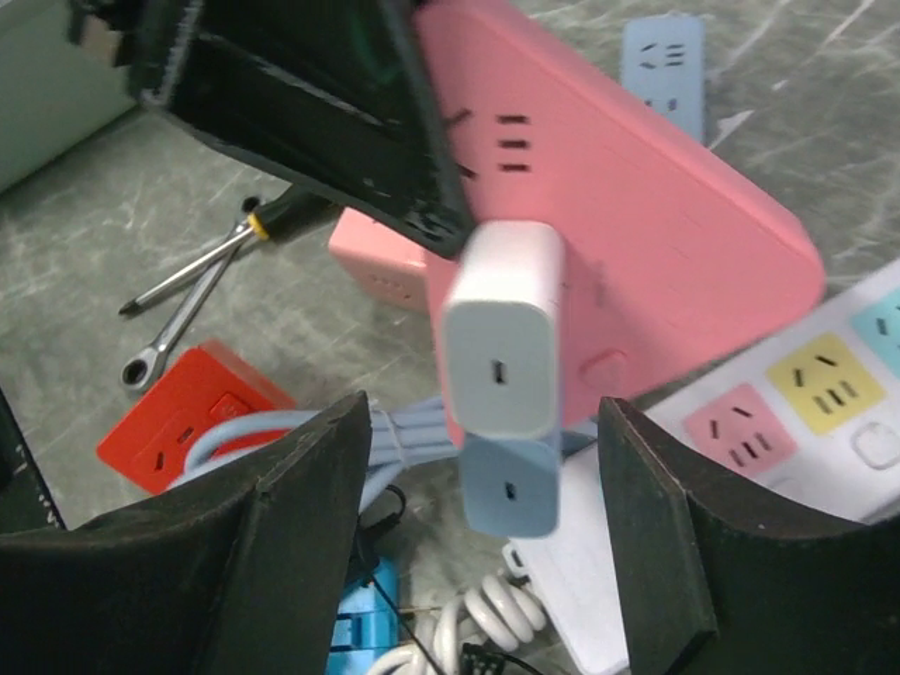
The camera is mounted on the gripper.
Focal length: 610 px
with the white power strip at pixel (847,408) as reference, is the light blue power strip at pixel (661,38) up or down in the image up
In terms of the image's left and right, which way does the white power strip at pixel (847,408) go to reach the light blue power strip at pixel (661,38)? left
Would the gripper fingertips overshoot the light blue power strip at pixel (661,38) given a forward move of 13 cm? Nope.
